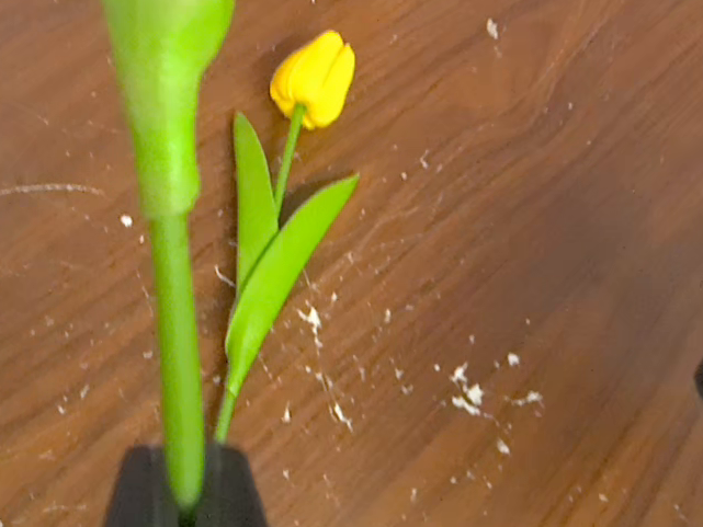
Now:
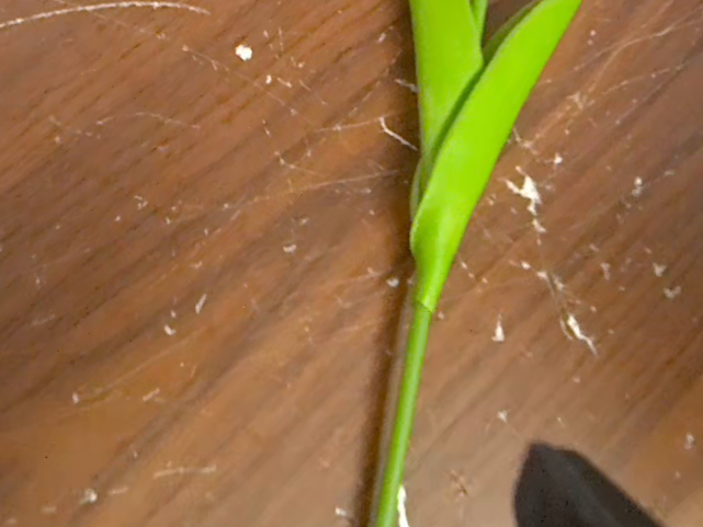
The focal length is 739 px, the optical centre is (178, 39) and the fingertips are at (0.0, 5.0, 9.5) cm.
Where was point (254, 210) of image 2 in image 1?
[126, 328]
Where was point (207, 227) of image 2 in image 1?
[93, 339]
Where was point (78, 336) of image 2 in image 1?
out of view
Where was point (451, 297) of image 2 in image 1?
[254, 390]
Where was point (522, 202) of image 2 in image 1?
[308, 325]
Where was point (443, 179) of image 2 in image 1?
[246, 306]
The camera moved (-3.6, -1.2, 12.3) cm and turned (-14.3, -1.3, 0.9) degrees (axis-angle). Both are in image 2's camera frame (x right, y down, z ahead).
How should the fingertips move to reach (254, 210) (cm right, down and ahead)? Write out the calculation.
In image 1: (126, 328)
Lens distortion: small
Corrected for the turn = (126, 328) rotated by (14.3, 1.3, -0.9) degrees = (148, 131)
Disparity in x = 148 - 254 = -106 px
Pixels from centre = 148 - 178 = -30 px
Depth = (focal length * move right - pixels from centre * move ahead) / disparity = (739 * (-3.6) - (-30) * 12.3) / (-106) = (-2660.4 - (-369)) / (-106) = -2291.4 / (-106) = 21.6 cm
Right of the camera ~ 2.2 cm
Down from the camera ~ 4.7 cm
From the fingertips = (right, down, depth) - fingertips = (2.2, 4.7, 21.6) - (0.0, 5.0, 9.5) = (2.2, -0.3, 12.1) cm
Would closing now pinch that exact spot? no
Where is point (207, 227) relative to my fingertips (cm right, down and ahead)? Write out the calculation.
In image 1: (93, 339)
Lens distortion: small
Corrected for the turn = (93, 339) rotated by (14.3, 1.3, -0.9) degrees = (118, 141)
Disparity in x = 118 - 207 = -89 px
Pixels from centre = 118 - 178 = -60 px
Depth = (focal length * move right - pixels from centre * move ahead) / disparity = (739 * (-3.6) - (-60) * 12.3) / (-89) = (-2660.4 - (-738)) / (-89) = -1922.4 / (-89) = 21.6 cm
Right of the camera ~ 0.9 cm
Down from the camera ~ 5.1 cm
From the fingertips = (right, down, depth) - fingertips = (0.9, 5.1, 21.6) - (0.0, 5.0, 9.5) = (0.9, 0.1, 12.1) cm
Would closing now pinch that exact spot? no
